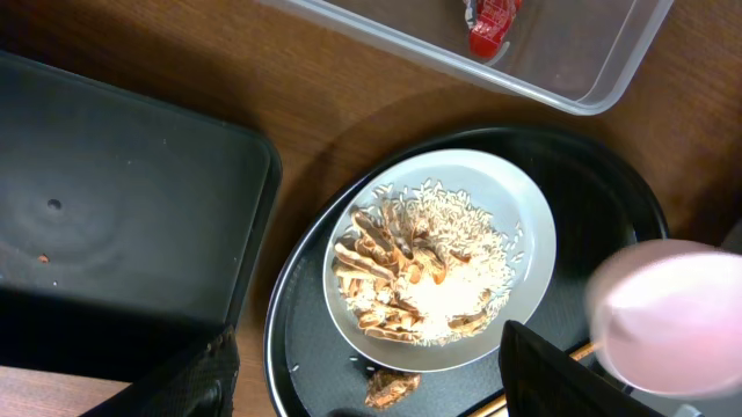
Q: What's the fingertip-to-target distance if the target is the white plate seen at x=472, y=172? (in mm) No need to be exact. Reply in plain English.
A: The straight-line distance between the gripper tips and the white plate seen at x=472, y=172 is 212 mm.
